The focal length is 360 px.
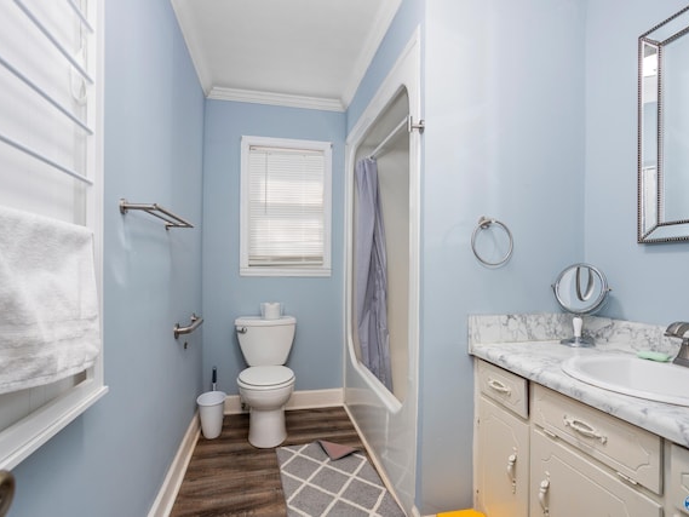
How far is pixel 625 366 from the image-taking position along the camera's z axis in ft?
4.00

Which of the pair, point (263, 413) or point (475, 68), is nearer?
point (475, 68)

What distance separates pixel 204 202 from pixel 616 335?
8.70 feet

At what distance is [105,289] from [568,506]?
1.49 meters

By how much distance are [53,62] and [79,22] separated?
0.20 meters

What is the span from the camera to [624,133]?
4.69ft

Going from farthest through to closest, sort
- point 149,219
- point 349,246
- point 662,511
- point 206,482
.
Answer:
point 349,246 → point 206,482 → point 149,219 → point 662,511

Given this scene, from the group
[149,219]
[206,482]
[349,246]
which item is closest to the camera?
[149,219]

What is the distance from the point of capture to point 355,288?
8.72ft

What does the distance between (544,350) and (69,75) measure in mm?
1744

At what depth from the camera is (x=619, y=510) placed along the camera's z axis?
2.85ft

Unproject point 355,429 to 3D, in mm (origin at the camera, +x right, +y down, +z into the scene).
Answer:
(81, 1200, 2518)

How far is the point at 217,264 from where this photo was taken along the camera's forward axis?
278 centimetres

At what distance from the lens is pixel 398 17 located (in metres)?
1.76

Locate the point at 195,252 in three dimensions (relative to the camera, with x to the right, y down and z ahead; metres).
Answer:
(-1.01, -0.04, 2.49)

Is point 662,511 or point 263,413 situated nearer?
point 662,511

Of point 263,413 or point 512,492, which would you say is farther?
point 263,413

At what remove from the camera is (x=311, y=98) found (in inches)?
114

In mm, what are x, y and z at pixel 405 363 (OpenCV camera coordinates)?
(383, 660, 2233)

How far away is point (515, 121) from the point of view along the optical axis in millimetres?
1538

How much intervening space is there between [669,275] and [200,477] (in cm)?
235

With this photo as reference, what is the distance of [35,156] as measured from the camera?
2.28 ft

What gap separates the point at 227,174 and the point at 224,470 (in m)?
2.00
